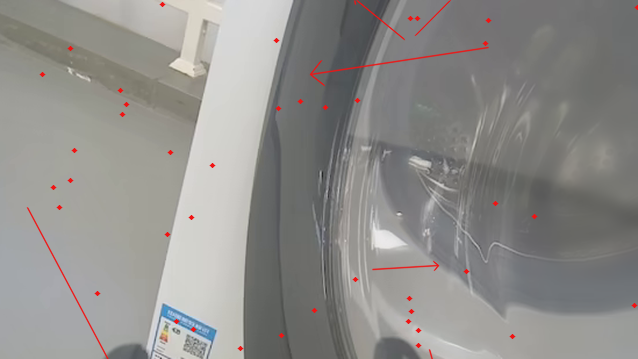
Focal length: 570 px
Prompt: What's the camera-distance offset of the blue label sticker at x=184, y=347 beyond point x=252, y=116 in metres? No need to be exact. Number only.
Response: 0.11

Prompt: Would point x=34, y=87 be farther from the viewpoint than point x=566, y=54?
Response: Yes.

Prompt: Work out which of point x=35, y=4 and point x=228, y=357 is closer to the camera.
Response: point x=228, y=357

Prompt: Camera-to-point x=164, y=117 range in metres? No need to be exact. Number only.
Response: 1.27

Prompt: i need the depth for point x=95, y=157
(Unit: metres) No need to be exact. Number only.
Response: 1.01

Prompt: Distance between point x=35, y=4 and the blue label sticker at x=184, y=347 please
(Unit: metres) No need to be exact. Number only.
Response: 1.10

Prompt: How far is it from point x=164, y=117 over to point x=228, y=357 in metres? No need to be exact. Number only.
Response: 0.80

